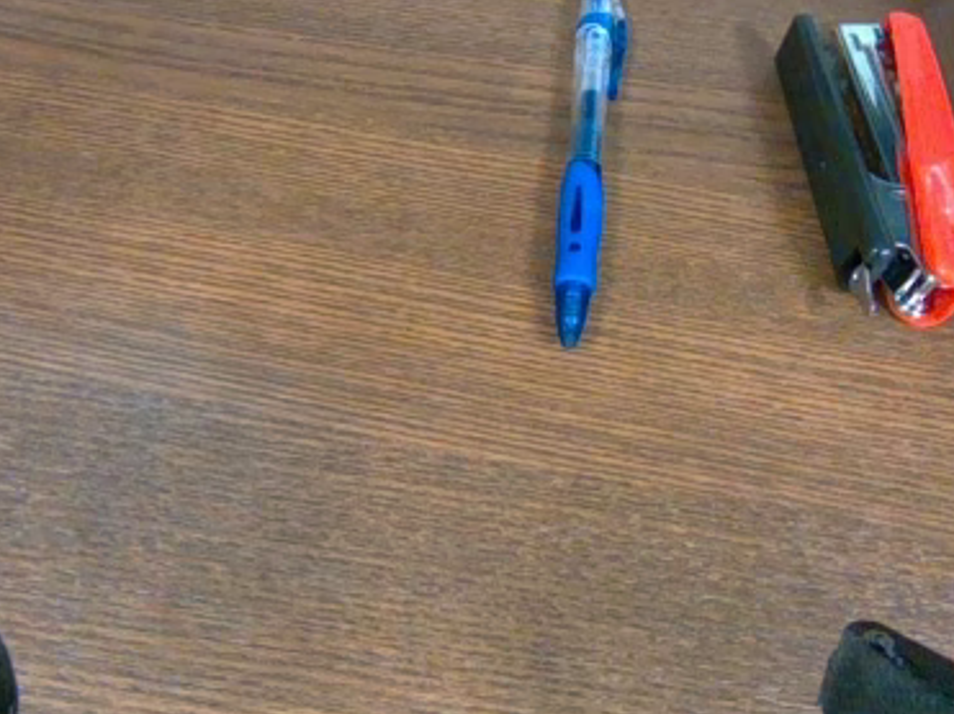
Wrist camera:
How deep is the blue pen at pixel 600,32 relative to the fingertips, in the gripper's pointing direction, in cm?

20.5 centimeters

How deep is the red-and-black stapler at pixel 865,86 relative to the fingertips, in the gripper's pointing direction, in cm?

18.1 centimeters

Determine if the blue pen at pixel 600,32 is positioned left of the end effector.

No

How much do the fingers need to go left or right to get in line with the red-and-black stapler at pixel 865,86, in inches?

Right 5.0 inches

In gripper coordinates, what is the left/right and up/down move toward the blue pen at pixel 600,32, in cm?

Right 5.3 centimeters, then up 5.3 centimeters

